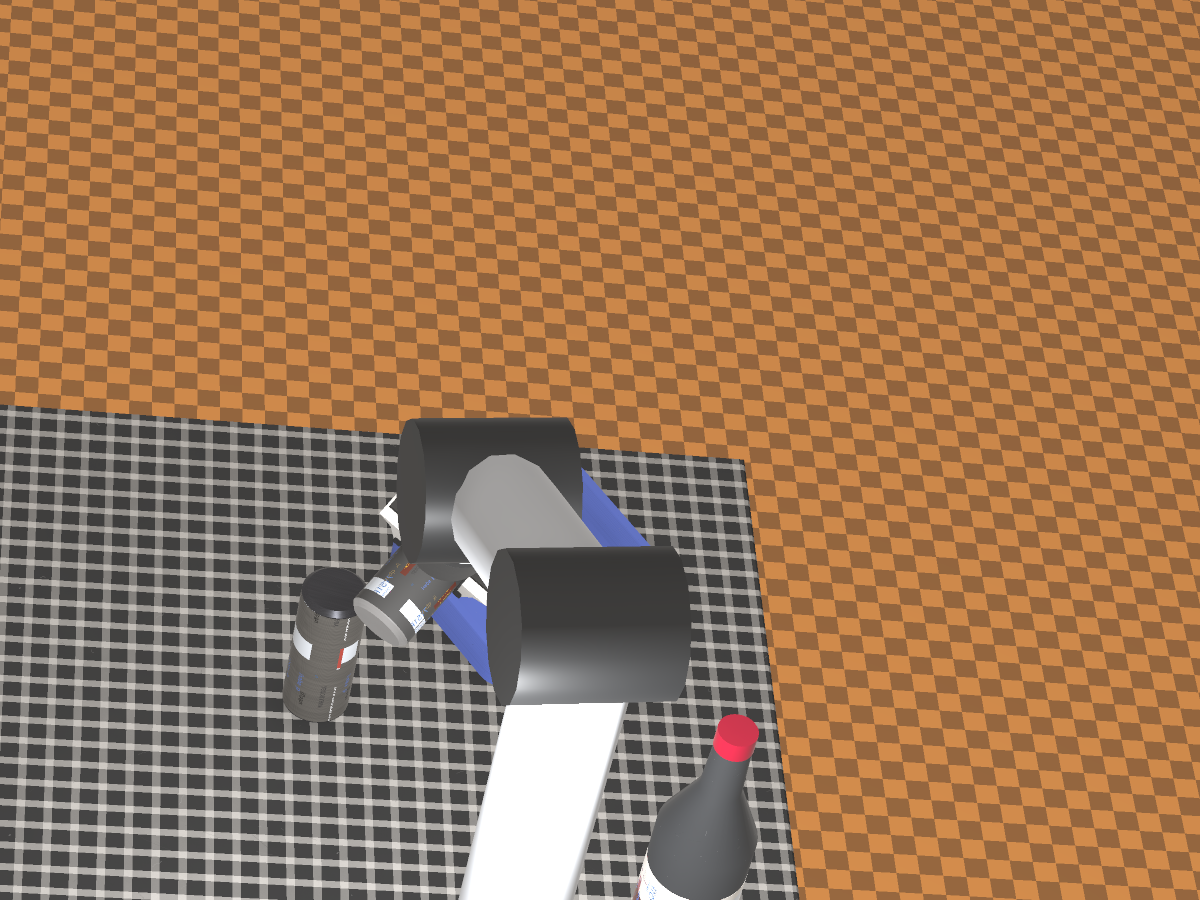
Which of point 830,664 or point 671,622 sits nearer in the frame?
point 671,622

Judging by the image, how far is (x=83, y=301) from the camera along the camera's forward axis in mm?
4801

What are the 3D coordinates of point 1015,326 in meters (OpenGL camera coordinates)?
(0.520, 0.154, -5.060)

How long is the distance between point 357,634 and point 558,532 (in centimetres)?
49.6

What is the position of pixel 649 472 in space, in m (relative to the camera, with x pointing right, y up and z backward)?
(0.042, -0.019, -3.469)

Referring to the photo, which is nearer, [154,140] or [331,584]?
[331,584]

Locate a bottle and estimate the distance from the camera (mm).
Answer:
[706,826], 2923 mm

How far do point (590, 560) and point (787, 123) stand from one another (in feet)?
8.867

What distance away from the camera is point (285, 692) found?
3.205 meters

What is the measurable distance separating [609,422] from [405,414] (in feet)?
0.807

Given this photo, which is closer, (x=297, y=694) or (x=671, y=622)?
(x=671, y=622)

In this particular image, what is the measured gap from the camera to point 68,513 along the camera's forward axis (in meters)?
3.318

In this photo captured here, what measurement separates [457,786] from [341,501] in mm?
310

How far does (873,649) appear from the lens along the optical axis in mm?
4637

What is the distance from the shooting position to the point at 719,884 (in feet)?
9.678

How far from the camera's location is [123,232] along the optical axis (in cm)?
489.5

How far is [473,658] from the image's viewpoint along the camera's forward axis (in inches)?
128.95

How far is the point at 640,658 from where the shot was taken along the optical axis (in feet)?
8.519
